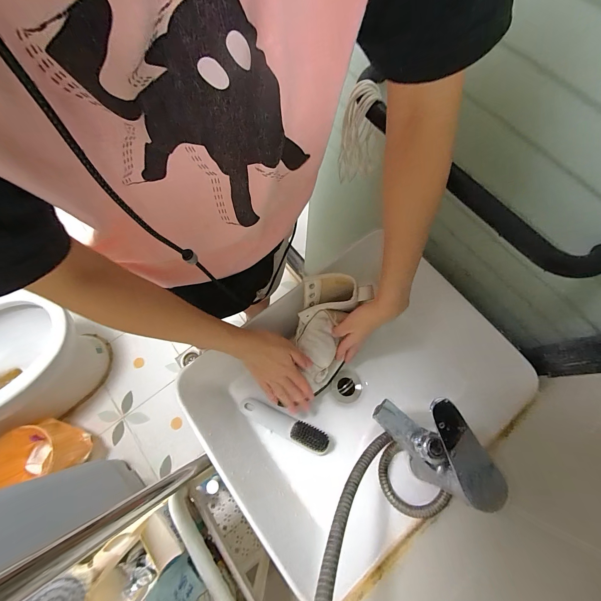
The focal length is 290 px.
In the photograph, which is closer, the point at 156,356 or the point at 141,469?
the point at 141,469

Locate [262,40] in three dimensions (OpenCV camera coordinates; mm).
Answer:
(-24, -163, 182)

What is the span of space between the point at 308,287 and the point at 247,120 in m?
0.253

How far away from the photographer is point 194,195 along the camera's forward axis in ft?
1.046

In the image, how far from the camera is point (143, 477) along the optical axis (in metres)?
1.032

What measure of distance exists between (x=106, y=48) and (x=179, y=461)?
120.2cm

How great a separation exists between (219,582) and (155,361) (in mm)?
1010

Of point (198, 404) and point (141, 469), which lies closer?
point (198, 404)

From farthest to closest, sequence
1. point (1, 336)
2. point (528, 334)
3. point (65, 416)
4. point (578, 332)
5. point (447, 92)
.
point (65, 416)
point (1, 336)
point (528, 334)
point (578, 332)
point (447, 92)

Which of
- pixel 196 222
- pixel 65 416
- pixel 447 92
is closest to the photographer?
pixel 447 92

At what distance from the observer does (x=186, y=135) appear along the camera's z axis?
26.5cm

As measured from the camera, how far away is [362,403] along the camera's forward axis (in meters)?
0.546

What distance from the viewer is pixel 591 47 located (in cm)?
23.4

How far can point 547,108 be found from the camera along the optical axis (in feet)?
0.926

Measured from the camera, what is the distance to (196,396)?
45.9 cm

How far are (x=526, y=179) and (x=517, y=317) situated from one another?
0.756ft

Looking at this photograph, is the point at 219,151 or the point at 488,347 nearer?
the point at 219,151

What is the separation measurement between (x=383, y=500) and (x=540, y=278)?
0.371 m

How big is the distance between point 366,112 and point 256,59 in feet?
0.755

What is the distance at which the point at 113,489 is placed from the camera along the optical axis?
3.066 ft

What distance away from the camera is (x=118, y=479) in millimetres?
971

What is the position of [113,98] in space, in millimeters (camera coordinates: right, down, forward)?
(-124, -134, 193)

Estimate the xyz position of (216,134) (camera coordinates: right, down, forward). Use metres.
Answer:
(-0.076, -0.151, 0.263)
